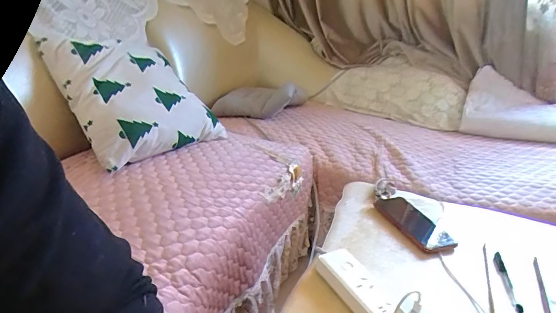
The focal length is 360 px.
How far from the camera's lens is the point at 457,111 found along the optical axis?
169.6 centimetres

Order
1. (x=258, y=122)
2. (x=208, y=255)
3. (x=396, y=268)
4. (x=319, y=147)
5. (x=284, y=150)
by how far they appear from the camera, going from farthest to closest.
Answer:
(x=258, y=122), (x=319, y=147), (x=284, y=150), (x=208, y=255), (x=396, y=268)

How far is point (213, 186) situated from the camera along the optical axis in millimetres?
842

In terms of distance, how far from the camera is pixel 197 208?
774 mm

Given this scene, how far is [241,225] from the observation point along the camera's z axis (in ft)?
2.56

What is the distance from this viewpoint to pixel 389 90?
5.656 feet

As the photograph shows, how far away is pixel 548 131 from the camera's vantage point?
5.025ft

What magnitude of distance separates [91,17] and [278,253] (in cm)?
88.7

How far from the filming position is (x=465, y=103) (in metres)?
1.65

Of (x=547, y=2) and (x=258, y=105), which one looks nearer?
(x=258, y=105)

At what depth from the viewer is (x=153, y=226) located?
0.71 metres

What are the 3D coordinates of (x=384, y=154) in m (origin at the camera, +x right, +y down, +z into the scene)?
(0.379, -0.007, 1.295)

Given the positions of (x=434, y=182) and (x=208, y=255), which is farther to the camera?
(x=434, y=182)

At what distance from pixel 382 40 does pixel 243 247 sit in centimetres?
164.6

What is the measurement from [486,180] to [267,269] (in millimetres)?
784

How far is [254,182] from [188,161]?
0.19 meters

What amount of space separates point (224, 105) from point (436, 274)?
1160 mm

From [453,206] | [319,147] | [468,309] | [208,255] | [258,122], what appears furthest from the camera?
[258,122]

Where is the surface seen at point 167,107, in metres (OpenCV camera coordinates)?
(-0.297, -0.131, 0.975)

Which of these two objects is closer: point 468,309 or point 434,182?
point 468,309

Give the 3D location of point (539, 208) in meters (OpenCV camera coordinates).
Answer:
(0.758, 0.151, 1.053)

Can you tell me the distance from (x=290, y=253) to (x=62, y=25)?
0.91m

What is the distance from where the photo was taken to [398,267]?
23.67 inches
